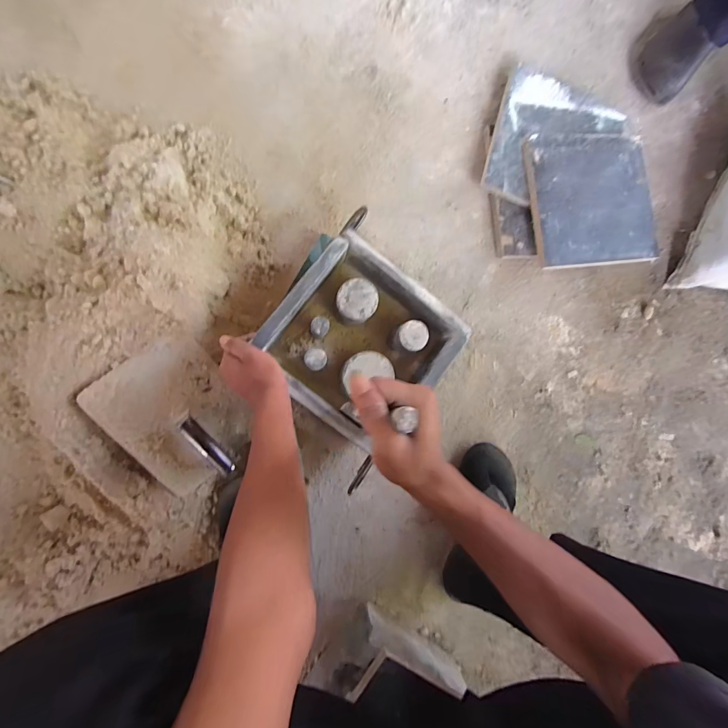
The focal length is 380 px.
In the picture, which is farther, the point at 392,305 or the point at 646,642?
the point at 392,305

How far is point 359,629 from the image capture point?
0.590m

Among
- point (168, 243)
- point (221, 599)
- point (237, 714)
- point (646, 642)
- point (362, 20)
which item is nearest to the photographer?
point (237, 714)

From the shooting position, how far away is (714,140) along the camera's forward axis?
800mm

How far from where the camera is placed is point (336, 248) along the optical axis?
54.7 cm

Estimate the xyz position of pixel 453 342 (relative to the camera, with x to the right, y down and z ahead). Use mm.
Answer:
(132, -31, 565)

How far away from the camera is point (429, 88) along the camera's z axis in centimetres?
69.4

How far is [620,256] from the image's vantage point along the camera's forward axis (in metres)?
0.710

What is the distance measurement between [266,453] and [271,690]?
0.678ft

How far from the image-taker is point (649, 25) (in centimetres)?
76.7

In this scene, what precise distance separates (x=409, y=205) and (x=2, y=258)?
618mm

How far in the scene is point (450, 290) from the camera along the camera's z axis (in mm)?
700

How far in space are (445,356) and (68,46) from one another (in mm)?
764

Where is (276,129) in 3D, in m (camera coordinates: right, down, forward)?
(-0.151, -0.403, 0.660)

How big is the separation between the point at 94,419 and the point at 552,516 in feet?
2.516

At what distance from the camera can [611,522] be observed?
0.727 m

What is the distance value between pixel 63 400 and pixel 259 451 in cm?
31.1

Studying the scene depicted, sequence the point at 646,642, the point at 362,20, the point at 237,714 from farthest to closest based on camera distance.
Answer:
1. the point at 362,20
2. the point at 646,642
3. the point at 237,714

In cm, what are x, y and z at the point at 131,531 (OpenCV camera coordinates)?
(-34.4, 24.7, 56.9)

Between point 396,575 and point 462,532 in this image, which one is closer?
point 462,532

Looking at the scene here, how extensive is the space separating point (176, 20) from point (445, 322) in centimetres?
65.6

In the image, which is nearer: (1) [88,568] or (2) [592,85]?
(1) [88,568]

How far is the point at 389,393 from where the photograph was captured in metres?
0.317
